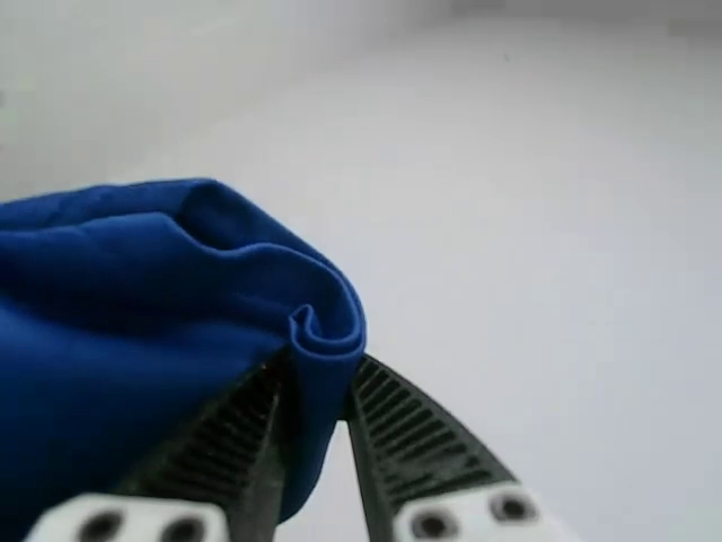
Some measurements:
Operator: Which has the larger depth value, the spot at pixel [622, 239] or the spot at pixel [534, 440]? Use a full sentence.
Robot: In this photo, of the spot at pixel [622, 239] and the spot at pixel [534, 440], the more distant one is the spot at pixel [622, 239].
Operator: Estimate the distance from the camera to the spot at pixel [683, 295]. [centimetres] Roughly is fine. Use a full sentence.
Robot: The distance from the camera to the spot at pixel [683, 295] comes out to 39 centimetres.
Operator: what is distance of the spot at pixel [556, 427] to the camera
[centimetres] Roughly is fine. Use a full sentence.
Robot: From the viewpoint of this photo, the spot at pixel [556, 427] is 35 centimetres away.
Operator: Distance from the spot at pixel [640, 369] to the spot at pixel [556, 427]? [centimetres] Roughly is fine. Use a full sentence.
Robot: A string stretched from the spot at pixel [556, 427] to the spot at pixel [640, 369] would measure 8 centimetres.
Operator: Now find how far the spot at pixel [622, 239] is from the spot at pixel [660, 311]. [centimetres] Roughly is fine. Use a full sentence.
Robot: Measured in 3D, the distance from the spot at pixel [660, 311] to the spot at pixel [622, 239] is 8 centimetres.
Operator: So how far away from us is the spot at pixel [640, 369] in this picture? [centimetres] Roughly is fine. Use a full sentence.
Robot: The distance between the lens and the spot at pixel [640, 369] is 37 centimetres.
